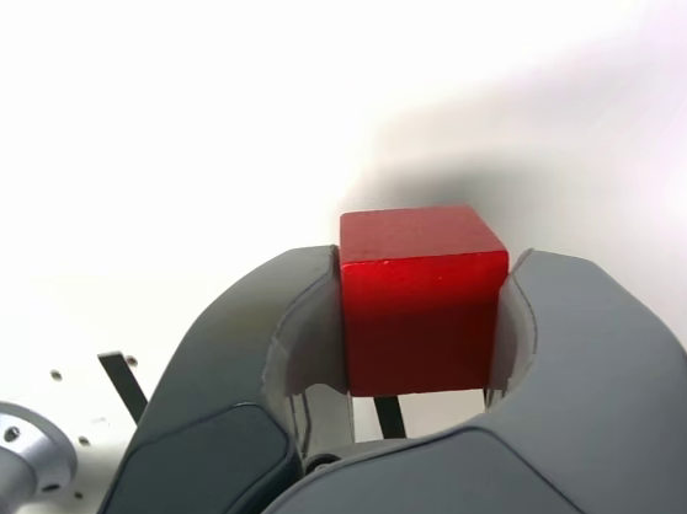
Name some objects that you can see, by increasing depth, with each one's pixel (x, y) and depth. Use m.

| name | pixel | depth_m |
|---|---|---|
| black tape strip | [115, 364] | 0.354 |
| black tape strip | [388, 408] | 0.359 |

